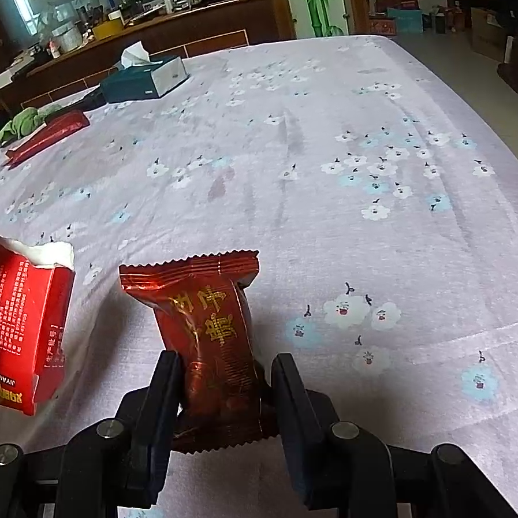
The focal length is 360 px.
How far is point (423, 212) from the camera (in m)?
0.228
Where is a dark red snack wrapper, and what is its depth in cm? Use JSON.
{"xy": [196, 297], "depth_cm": 12.0}
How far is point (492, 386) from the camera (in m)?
0.135
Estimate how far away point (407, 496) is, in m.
0.062
